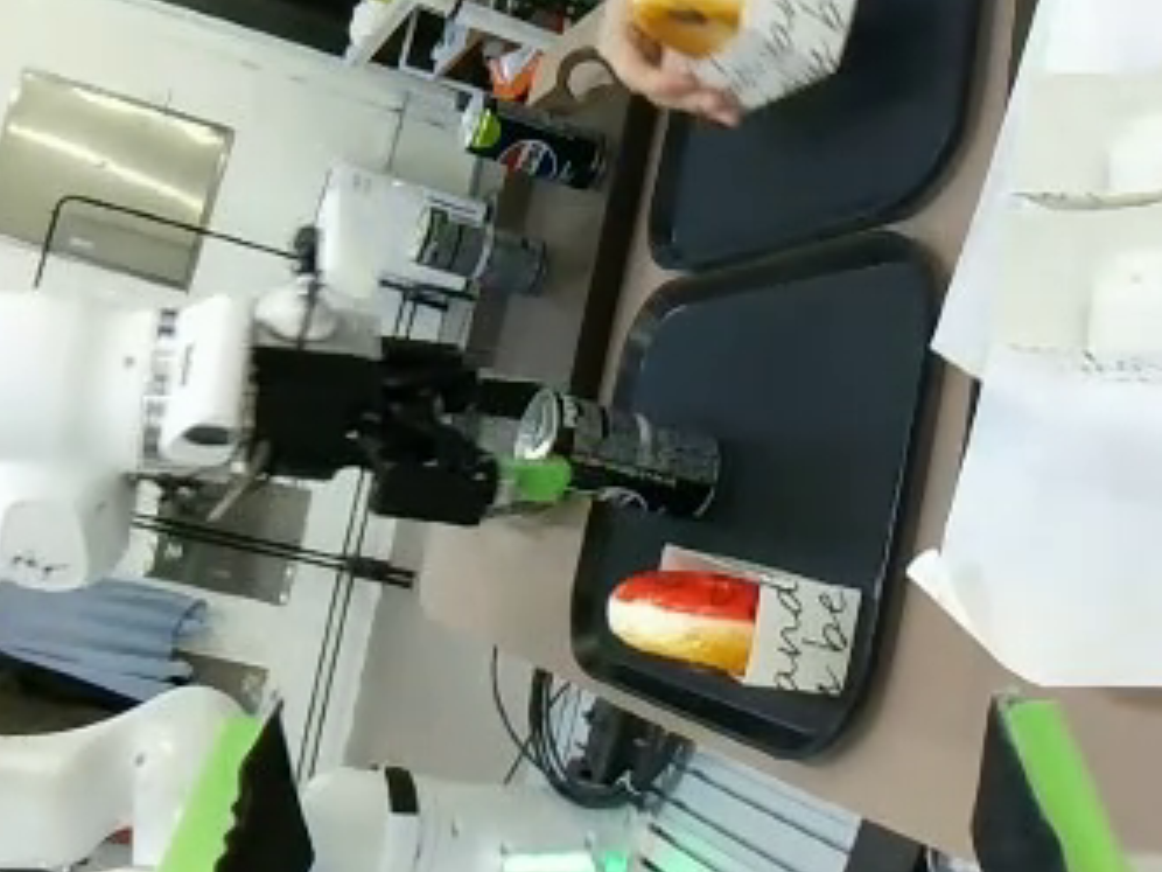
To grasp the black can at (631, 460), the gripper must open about 49 mm.
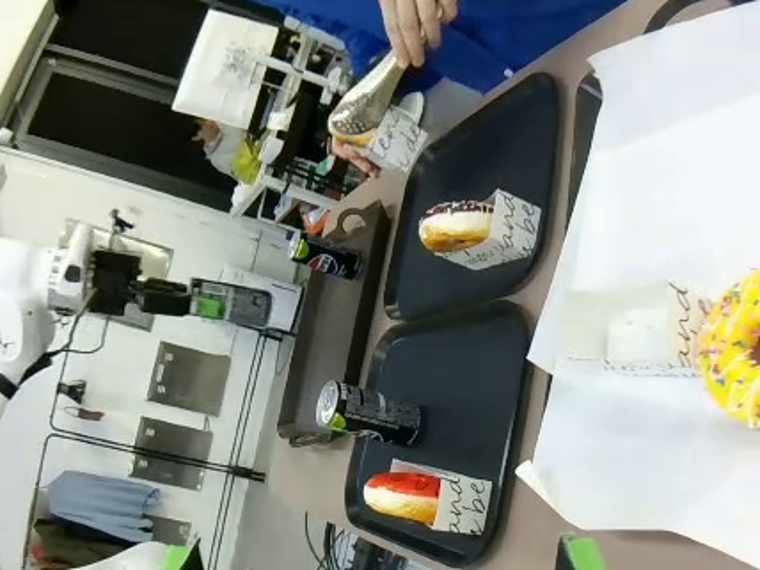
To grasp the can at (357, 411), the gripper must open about 50 mm.
